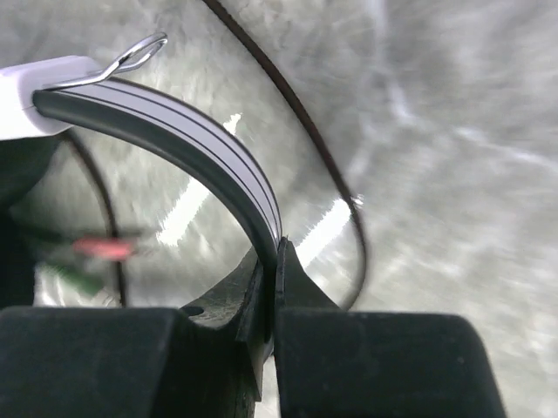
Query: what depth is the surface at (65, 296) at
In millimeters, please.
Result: 213 mm
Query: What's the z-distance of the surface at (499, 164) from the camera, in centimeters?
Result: 15.3 cm
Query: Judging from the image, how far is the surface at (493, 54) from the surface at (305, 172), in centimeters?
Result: 9.0 cm
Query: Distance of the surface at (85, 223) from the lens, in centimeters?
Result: 18.7 cm
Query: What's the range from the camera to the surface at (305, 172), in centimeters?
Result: 16.3 cm
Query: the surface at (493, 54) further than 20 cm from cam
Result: nope
